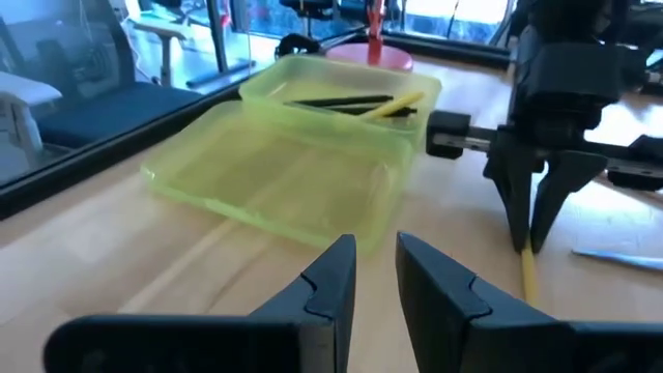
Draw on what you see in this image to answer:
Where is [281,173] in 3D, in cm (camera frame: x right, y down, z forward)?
(-5.1, -1.7, 32.4)

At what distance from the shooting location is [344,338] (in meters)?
0.069

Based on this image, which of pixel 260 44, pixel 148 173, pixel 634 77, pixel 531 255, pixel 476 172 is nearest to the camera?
pixel 634 77

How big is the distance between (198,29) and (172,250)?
4023 mm

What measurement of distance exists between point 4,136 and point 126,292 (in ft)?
4.185

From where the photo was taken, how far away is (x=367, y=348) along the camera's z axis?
191mm

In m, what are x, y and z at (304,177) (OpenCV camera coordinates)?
(-0.029, -0.013, 0.319)

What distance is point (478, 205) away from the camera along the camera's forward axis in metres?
0.299

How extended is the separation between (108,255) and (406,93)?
1.234ft

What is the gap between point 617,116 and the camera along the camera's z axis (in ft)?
1.512

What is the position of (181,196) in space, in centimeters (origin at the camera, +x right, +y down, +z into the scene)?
(-12.9, 0.5, 28.2)

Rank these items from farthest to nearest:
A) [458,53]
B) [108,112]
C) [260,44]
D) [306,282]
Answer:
[260,44], [108,112], [458,53], [306,282]

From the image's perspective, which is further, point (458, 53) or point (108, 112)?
point (108, 112)

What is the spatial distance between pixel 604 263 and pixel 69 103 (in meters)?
1.648

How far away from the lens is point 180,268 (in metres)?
0.230

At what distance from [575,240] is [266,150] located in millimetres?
292

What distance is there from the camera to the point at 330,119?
342 mm

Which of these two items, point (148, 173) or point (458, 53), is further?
point (458, 53)

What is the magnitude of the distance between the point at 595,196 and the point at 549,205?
0.110 metres

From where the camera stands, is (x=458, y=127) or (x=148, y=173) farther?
(x=148, y=173)

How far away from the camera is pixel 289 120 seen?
1.192ft

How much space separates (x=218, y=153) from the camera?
0.345 meters

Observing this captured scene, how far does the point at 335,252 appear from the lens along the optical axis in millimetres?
88
